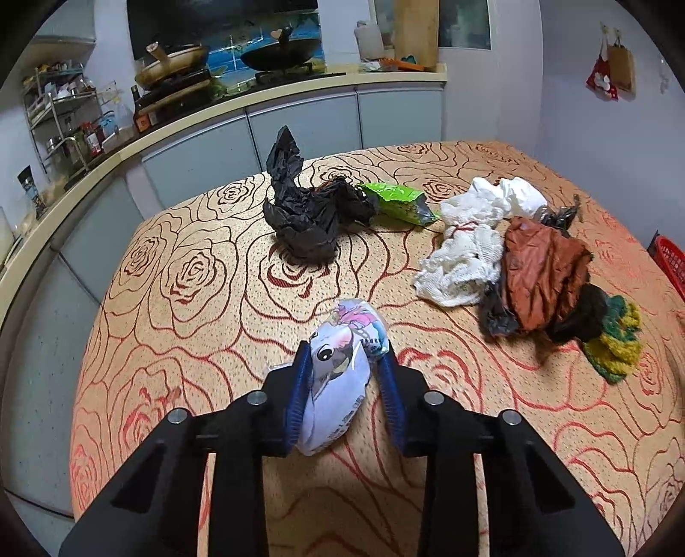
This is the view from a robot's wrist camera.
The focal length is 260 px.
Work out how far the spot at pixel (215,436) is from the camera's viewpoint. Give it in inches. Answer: It's roughly 2.5 in from the lens.
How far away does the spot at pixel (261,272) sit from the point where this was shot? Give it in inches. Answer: Around 7.8 in.
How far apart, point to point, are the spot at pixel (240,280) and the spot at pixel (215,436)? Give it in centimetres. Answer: The distance is about 14.5 cm.
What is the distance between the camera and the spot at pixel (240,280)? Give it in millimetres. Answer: Somewhere near 195 mm.
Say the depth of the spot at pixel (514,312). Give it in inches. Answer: I'd say 4.9 in.
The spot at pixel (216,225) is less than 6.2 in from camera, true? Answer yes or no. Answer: No.
